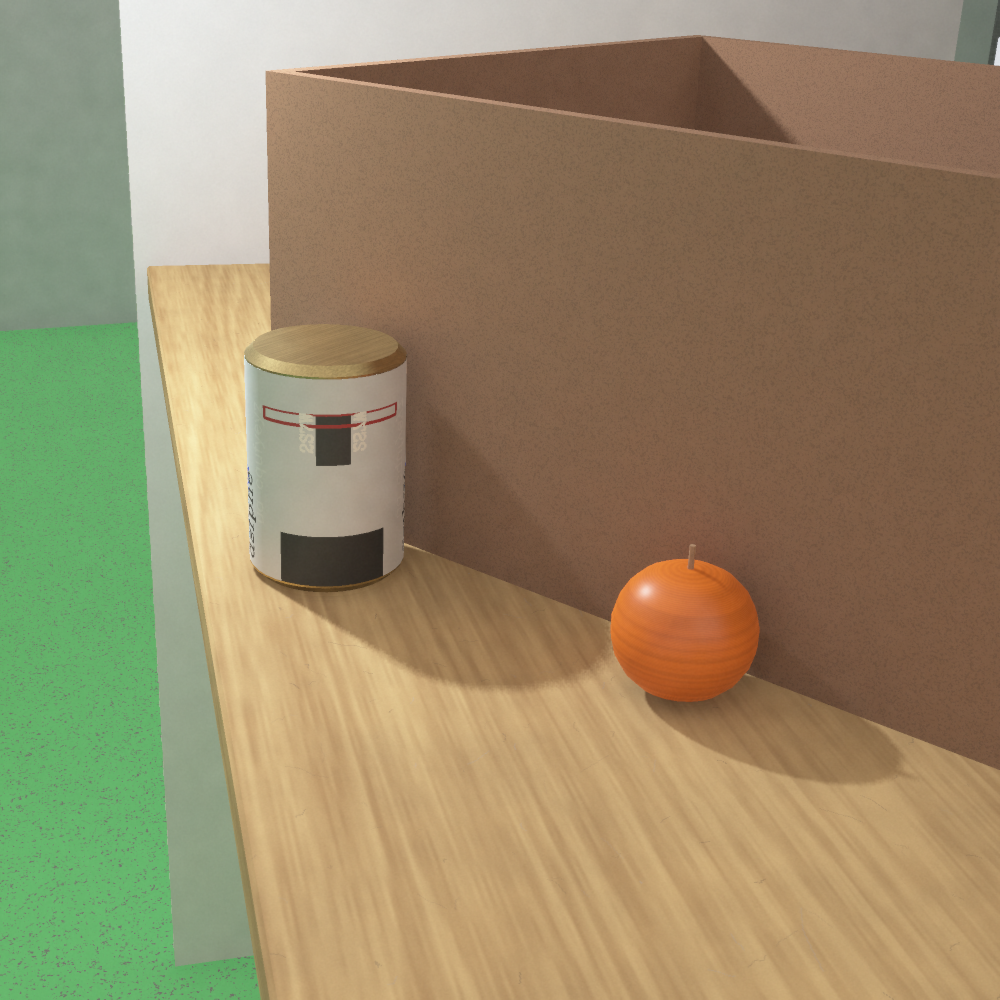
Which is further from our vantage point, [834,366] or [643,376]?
[643,376]

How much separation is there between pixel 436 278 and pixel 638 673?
21.0 centimetres

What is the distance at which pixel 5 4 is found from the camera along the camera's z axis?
3.32 m

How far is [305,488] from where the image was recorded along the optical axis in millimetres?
648

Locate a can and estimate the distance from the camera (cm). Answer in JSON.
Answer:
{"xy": [326, 455], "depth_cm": 64.1}

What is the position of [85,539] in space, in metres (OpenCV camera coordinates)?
(-0.712, 0.068, 2.479)

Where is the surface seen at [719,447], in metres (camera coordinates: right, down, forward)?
(0.090, -0.022, 0.593)

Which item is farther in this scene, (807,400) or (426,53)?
(426,53)

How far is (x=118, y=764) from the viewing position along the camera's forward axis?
6.079 feet

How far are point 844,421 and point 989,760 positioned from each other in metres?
0.14

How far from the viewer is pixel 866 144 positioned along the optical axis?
0.93m

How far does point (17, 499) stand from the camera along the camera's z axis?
2.63 meters

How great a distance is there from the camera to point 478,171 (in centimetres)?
63.1

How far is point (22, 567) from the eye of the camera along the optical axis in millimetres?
2369

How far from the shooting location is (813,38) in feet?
4.27

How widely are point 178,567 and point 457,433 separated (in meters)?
0.72

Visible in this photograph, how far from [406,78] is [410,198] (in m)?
0.13
